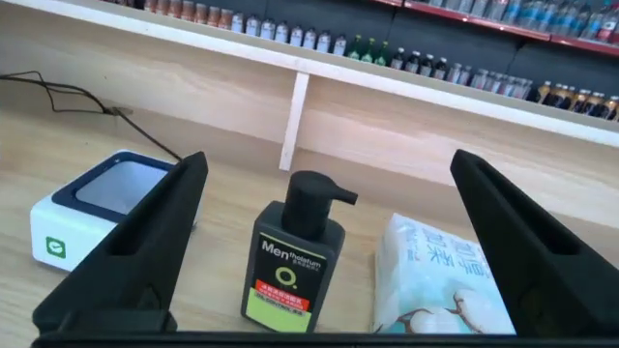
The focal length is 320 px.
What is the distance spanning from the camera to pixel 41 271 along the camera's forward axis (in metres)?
0.27

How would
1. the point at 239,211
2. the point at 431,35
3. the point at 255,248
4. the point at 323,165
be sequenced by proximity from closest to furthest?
1. the point at 255,248
2. the point at 239,211
3. the point at 323,165
4. the point at 431,35

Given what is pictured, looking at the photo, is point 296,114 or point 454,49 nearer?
point 296,114

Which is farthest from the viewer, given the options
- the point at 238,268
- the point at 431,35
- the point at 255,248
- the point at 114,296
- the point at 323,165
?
the point at 431,35

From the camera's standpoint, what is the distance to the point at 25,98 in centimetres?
54.8

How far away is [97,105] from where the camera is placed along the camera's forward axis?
0.58 meters

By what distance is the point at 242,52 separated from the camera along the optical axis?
0.44m

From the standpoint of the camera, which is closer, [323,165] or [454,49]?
[323,165]

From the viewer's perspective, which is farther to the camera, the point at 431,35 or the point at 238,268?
the point at 431,35

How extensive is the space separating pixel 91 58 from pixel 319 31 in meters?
1.58

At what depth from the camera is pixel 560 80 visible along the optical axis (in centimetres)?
182.2

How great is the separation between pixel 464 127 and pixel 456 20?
5.239 ft

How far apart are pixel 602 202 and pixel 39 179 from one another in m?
0.82

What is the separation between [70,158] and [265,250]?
0.37 meters

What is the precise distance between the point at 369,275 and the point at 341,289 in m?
0.04

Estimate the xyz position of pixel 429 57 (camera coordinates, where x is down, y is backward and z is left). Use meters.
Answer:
(-0.676, -1.801, -0.693)

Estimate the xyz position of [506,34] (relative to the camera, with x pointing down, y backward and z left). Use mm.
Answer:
(-792, -1752, -1105)

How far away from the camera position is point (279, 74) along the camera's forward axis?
0.53 metres

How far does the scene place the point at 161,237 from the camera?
8.1 cm

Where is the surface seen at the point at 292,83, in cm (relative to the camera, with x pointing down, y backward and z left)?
(-15.4, -53.0, 2.7)

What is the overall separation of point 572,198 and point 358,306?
46.3cm

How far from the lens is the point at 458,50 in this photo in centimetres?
184.2

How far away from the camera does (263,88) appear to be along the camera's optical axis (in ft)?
1.79
